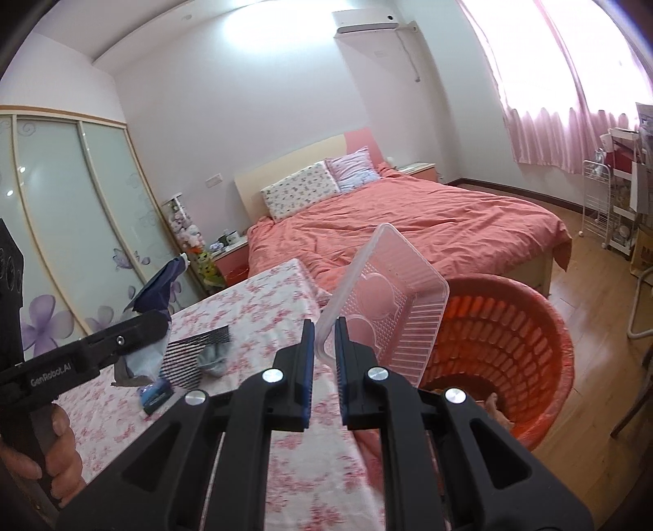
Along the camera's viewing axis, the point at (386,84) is 2241 millimetres out.
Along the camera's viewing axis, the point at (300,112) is 2217 millimetres out.
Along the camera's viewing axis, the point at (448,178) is 2811 millimetres out.
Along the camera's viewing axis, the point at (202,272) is 2391 millimetres out.
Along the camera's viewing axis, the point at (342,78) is 2146 millimetres out.
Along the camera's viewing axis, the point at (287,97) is 2129 millimetres out.
